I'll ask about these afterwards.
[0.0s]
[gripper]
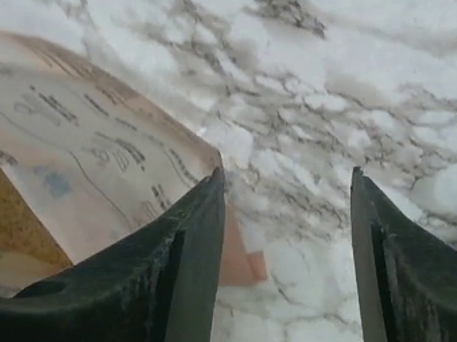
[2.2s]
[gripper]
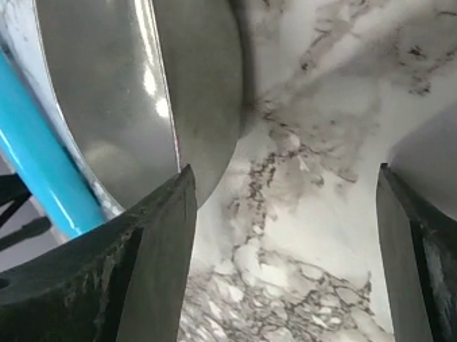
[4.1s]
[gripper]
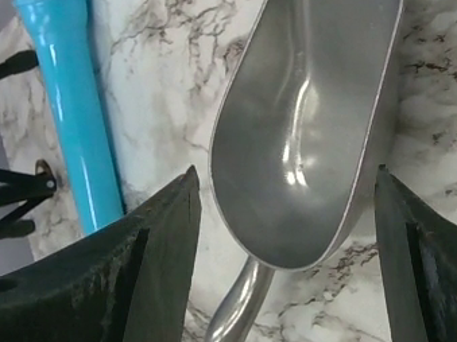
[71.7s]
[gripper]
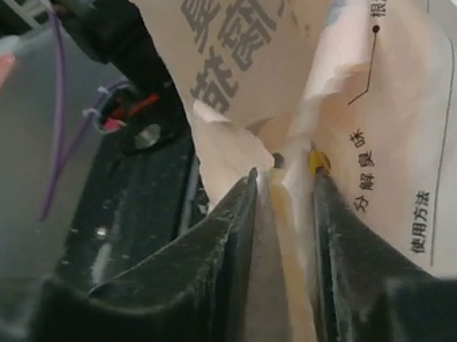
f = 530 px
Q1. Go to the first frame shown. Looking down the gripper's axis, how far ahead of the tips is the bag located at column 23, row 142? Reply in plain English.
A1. 7.0 centimeters ahead.

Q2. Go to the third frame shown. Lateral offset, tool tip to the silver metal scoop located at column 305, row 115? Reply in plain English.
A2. For the silver metal scoop located at column 305, row 115: 0.5 centimeters right.

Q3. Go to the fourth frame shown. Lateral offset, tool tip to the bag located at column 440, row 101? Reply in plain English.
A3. 4.5 centimeters right or so.

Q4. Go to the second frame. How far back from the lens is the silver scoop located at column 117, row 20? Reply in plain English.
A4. 18.5 centimeters or so.

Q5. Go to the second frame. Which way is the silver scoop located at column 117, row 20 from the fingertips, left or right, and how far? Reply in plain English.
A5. Should be 6.0 centimeters left.

